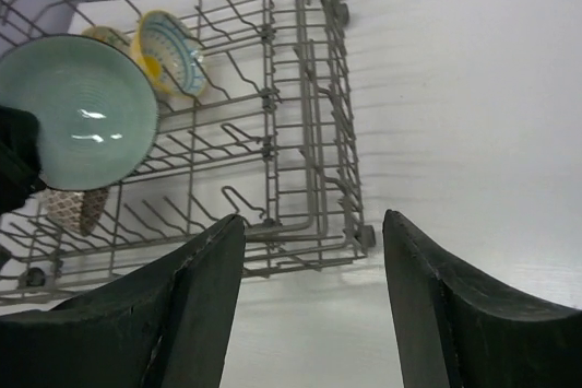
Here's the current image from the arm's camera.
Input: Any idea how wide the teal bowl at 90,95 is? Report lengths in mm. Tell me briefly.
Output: It measures about 86 millimeters.
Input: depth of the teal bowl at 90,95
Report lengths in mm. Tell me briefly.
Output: Somewhere near 334 millimeters.
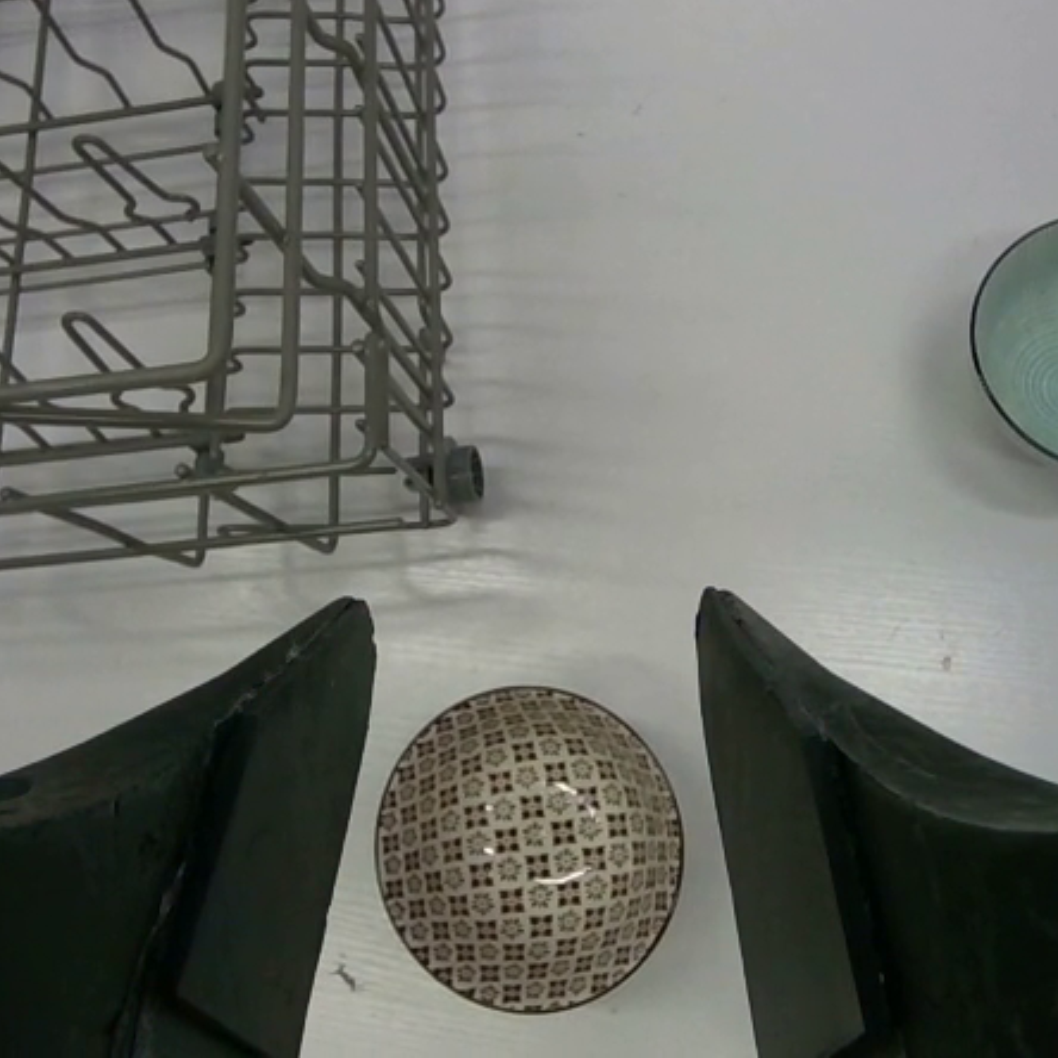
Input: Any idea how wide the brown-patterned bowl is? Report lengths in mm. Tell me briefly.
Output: It measures about 116 millimeters.
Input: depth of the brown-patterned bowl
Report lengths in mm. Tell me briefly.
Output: Somewhere near 400 millimeters.
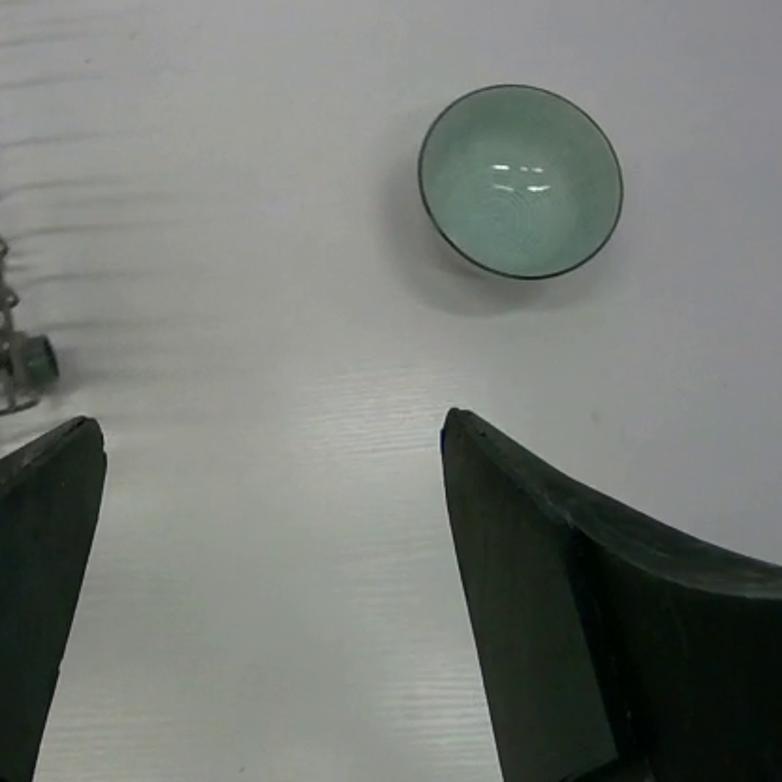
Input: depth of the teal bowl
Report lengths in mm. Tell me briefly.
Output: Somewhere near 438 millimeters.
